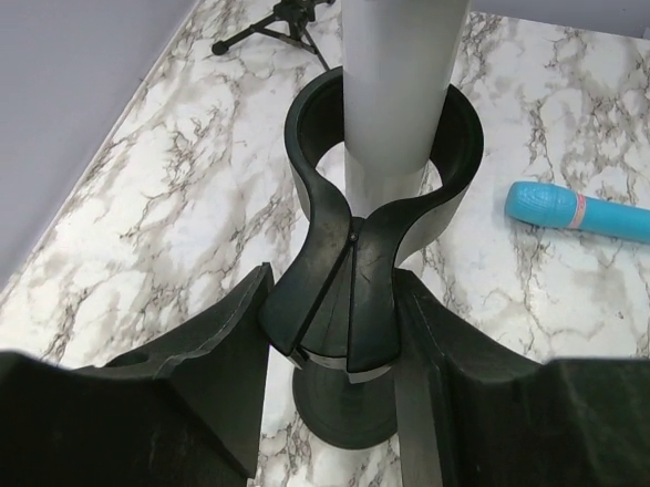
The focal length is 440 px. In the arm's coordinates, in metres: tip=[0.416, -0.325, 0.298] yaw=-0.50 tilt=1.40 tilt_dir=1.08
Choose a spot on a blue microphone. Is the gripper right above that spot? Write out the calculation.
Blue microphone: pixel (609, 215)
Where the gripper would land: (338, 281)
Gap right in the picture ≈ 0.249 m
Gap up in the picture ≈ 0.167 m
Picture right, in the arm's axes = (cos(yaw), sin(yaw)) = (cos(-0.50), sin(-0.50)) = (0.878, -0.479)
Picture up, in the arm's axes = (-sin(yaw), cos(yaw)) = (0.479, 0.878)
Move = gap right × picture right + gap up × picture up = 0.249 × (0.878, -0.479) + 0.167 × (0.479, 0.878) = (0.299, 0.027) m
Goal = tip + move = (0.416, -0.325) + (0.299, 0.027) = (0.715, -0.298) m
Distance to move = √(0.299² + 0.027²) = 0.300 m
Lined up (within 0.02 m)? 0.300 ≥ 0.02, so no
